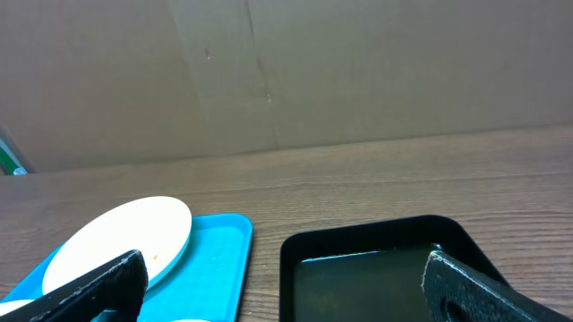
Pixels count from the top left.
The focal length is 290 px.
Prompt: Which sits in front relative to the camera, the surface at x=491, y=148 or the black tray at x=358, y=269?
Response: black tray at x=358, y=269

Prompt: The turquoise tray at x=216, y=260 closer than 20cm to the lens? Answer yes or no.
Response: No.

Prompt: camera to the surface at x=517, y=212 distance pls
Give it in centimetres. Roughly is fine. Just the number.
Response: 35

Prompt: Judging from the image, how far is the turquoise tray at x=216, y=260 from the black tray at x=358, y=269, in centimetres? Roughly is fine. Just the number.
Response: 18

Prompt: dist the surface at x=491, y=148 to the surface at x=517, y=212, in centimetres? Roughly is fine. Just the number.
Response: 19

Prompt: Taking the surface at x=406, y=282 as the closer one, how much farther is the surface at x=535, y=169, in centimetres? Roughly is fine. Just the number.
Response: 14

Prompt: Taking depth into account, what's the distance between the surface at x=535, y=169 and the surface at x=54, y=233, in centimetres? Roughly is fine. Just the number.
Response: 79

